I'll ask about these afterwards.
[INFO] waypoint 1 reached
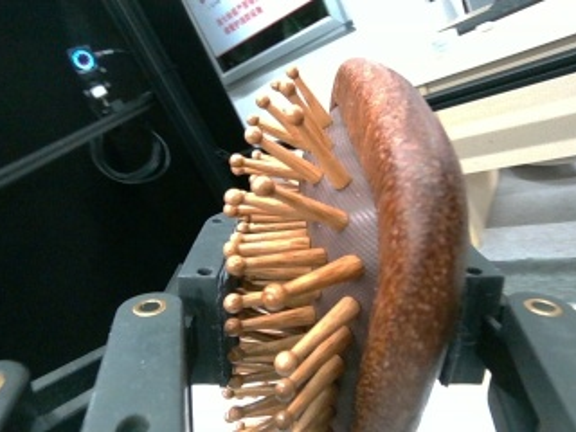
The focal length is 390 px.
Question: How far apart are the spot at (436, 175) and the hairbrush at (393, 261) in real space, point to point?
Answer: 15 millimetres

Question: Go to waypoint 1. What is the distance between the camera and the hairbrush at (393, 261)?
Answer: 63 millimetres

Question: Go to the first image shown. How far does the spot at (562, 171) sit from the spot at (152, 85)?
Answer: 1671 millimetres

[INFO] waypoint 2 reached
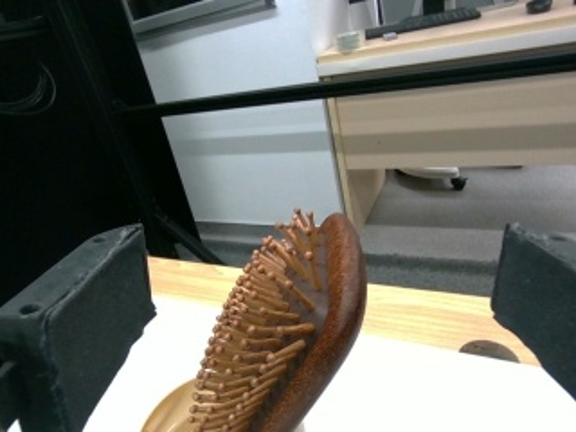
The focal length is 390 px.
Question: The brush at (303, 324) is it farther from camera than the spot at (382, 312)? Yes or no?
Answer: no

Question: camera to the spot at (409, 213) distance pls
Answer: 1722 millimetres

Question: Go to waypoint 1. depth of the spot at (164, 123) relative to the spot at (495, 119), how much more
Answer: 245 millimetres

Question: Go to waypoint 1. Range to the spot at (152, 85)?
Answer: 1345 millimetres

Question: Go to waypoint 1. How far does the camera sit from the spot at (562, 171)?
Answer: 1637 millimetres

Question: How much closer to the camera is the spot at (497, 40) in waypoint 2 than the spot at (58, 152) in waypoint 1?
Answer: 164 millimetres

